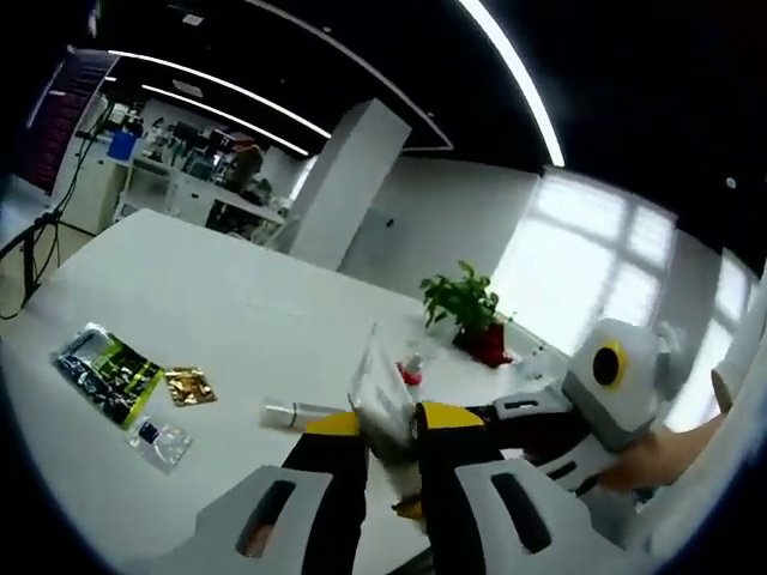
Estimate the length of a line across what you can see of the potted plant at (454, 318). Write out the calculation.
True size ≈ 32.5 cm
Opposite edges: (425, 324), (495, 310)
Apparent size = √((495 − 425)² + (324 − 310)²) = 71 px
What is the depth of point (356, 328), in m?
0.756
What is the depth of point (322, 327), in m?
0.647
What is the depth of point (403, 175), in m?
3.894
